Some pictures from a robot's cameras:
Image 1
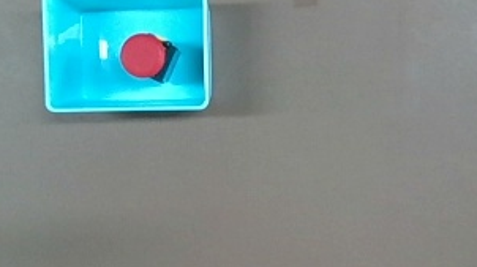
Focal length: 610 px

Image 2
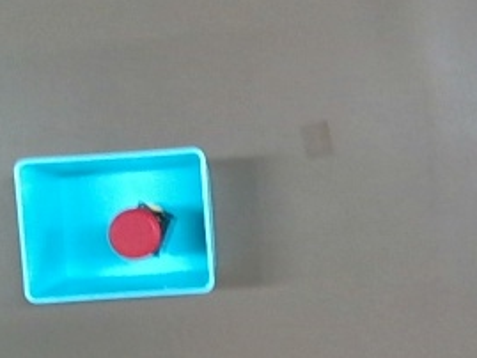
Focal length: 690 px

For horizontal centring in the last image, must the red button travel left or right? right
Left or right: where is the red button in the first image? left
